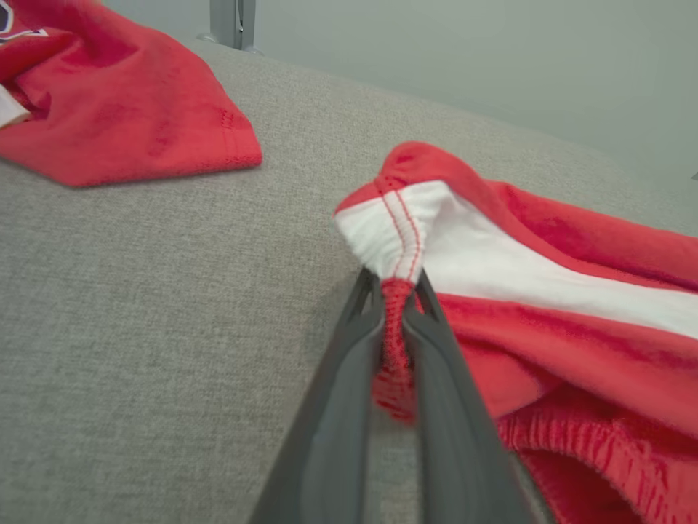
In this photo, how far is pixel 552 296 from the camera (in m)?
0.114

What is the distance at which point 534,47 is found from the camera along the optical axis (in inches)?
20.29

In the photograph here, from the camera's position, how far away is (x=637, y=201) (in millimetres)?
281

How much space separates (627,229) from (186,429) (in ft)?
0.597

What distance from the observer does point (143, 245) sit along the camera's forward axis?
14.3 cm

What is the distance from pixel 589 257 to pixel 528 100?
22.15 inches

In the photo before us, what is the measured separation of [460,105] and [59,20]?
563 mm

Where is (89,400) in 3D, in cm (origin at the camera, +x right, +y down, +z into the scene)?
(-7.7, 4.1, 11.0)

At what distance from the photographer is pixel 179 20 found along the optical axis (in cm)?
51.2

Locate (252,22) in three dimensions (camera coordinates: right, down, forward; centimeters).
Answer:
(-14.3, -35.8, 52.1)

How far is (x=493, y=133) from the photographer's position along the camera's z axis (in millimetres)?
300

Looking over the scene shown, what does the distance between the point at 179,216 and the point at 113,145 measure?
0.130ft

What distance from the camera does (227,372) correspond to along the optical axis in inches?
4.81

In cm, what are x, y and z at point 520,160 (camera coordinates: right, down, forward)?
(13.8, -8.2, 26.9)

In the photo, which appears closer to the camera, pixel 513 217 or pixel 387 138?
pixel 513 217

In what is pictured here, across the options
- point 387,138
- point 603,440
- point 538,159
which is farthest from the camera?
point 538,159

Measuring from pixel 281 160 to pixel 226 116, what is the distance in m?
0.037

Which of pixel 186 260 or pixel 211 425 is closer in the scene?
pixel 211 425

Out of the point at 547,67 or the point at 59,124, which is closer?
the point at 59,124

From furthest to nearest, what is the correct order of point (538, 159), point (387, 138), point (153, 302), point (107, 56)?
point (538, 159), point (387, 138), point (107, 56), point (153, 302)

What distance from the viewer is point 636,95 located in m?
0.553

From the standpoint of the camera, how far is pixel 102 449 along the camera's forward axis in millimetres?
104

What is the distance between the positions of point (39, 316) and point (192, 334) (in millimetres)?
48
